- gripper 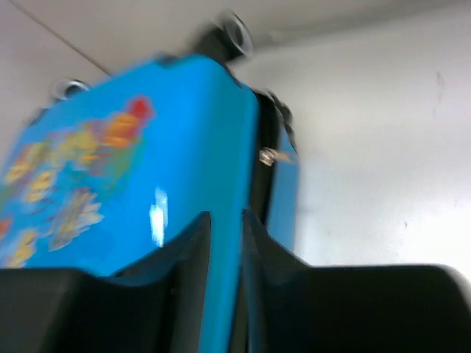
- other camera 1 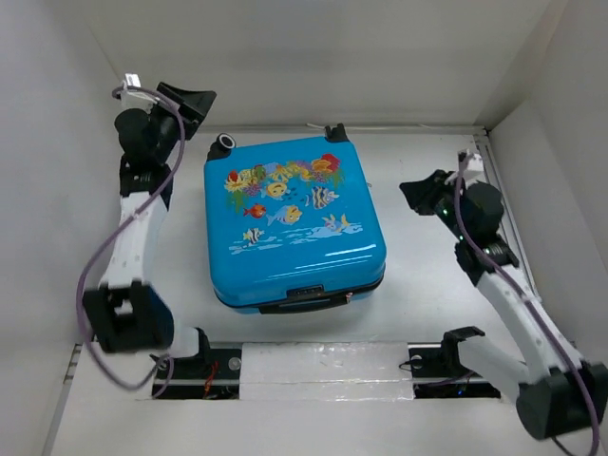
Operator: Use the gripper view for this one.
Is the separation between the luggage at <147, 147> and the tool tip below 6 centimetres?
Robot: no
